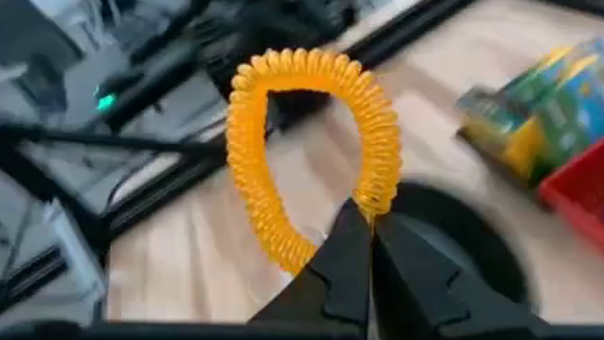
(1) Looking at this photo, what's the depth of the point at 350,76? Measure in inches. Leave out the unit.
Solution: 4.5
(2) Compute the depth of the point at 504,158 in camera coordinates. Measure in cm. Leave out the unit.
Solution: 37.9
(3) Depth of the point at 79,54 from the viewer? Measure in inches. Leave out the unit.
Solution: 133.9
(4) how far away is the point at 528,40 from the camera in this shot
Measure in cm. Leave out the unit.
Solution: 57.3
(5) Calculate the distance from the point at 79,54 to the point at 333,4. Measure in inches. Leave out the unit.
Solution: 135.0
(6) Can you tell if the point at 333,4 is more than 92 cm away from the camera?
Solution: no
